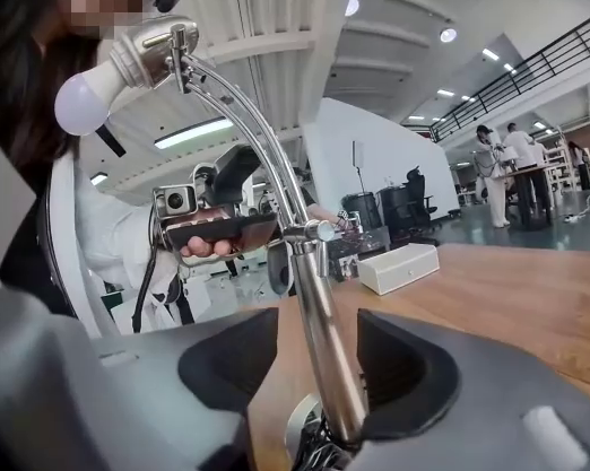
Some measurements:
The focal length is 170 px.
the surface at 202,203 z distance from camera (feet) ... 0.7
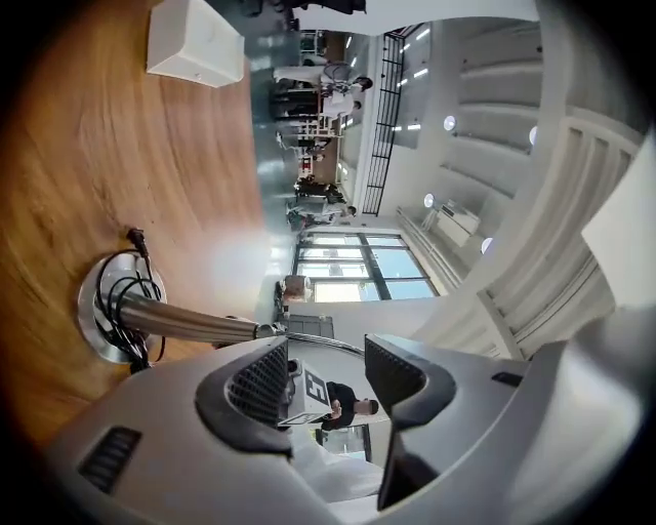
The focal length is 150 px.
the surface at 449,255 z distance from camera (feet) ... 14.5
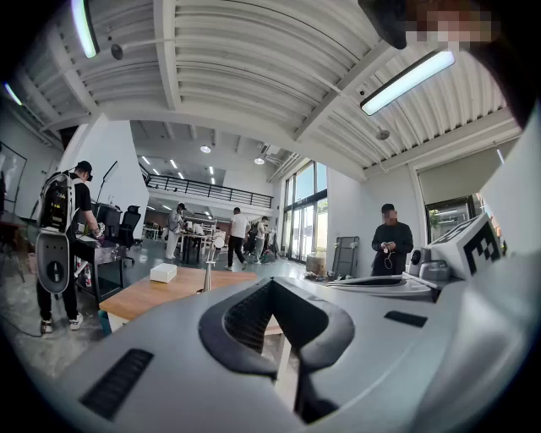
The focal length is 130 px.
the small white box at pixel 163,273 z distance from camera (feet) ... 2.4
